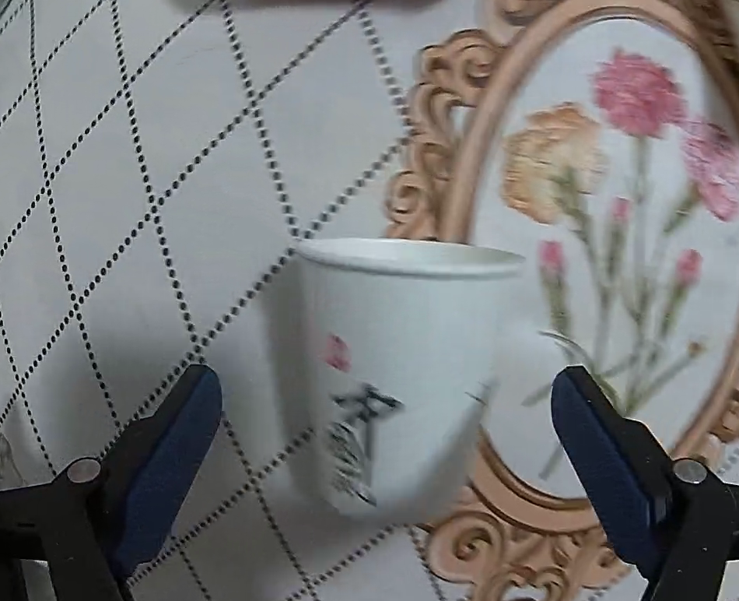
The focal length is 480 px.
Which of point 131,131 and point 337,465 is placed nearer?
point 337,465

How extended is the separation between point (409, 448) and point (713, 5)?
263 mm

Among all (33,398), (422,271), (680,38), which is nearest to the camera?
(422,271)

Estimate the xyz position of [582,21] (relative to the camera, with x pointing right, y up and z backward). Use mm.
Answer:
(98, 125, -176)

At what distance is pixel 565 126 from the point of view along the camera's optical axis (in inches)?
7.12

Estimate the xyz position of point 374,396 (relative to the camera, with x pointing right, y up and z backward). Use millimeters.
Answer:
(1, -27, -131)

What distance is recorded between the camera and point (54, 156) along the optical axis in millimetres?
194

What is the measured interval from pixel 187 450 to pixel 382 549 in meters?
0.140

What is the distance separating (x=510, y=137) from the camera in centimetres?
18.3

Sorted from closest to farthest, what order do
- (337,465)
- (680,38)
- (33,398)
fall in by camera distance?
(337,465)
(680,38)
(33,398)

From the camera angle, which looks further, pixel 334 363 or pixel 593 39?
pixel 593 39

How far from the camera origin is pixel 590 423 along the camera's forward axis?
91 millimetres

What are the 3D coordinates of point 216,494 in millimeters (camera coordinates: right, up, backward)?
(-70, -91, -202)

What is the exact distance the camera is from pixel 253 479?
0.201m

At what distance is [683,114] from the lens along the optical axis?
0.579 ft

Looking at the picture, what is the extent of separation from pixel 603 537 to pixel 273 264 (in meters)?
0.203

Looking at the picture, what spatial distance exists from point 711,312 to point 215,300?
0.737 ft

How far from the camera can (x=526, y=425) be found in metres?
0.192

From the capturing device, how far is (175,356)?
0.198 meters

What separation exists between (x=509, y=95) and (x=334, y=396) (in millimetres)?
139

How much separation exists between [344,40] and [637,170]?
14.0 cm

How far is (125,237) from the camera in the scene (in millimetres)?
195
